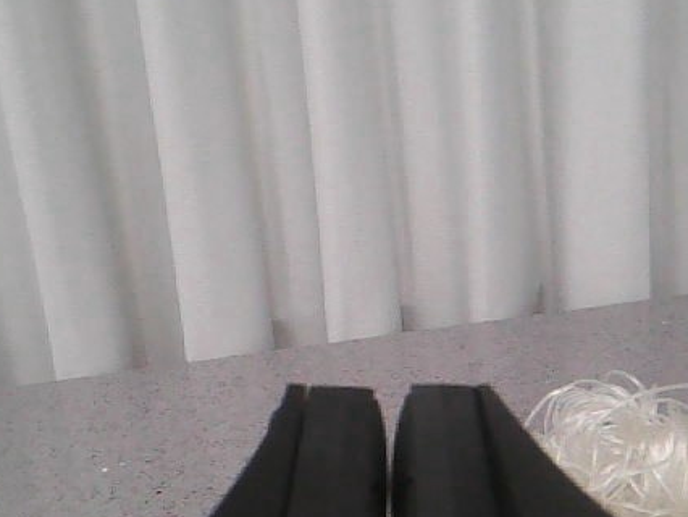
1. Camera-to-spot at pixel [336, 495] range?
3.5 inches
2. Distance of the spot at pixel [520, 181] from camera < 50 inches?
yes
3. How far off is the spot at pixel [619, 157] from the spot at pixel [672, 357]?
8.0 inches
